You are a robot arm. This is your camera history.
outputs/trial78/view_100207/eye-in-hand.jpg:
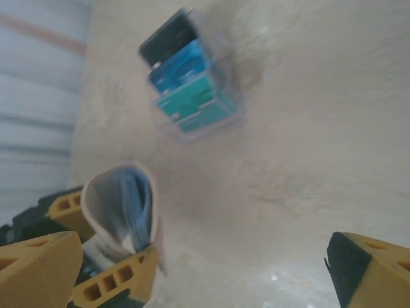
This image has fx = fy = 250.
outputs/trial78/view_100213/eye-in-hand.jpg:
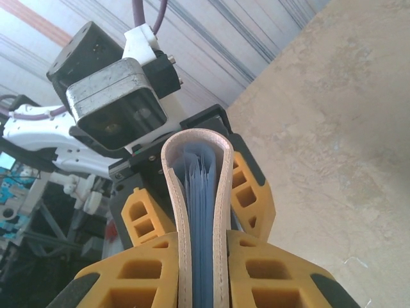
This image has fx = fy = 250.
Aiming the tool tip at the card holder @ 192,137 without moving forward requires 0.2 inches to the left and 1.3 inches up.
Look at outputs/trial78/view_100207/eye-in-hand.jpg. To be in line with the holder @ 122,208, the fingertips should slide 2.8 inches to the left.
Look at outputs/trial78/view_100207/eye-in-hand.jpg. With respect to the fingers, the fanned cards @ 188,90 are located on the left.
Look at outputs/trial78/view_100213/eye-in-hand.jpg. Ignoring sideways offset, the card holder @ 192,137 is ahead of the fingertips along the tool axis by 1.0 inches.
